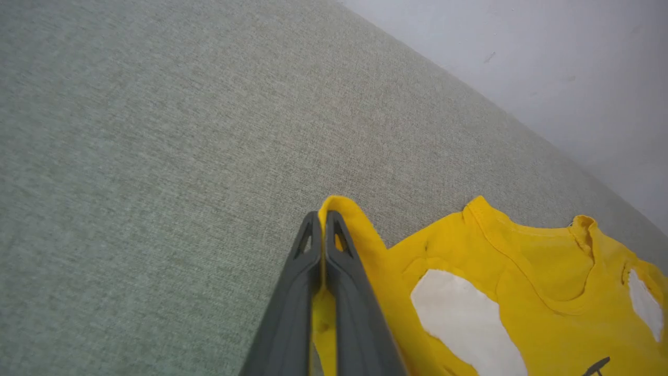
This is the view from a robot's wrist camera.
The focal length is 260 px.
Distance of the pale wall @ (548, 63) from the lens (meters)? 0.387 m from the camera.
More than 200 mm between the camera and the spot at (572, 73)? Yes.
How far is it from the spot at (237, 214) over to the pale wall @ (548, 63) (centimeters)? I'd say 50.2 cm.
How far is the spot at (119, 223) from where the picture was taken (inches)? The depth is 4.5 in.
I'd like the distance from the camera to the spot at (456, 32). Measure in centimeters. 39.2 cm.
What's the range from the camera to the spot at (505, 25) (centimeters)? About 36.5 cm.
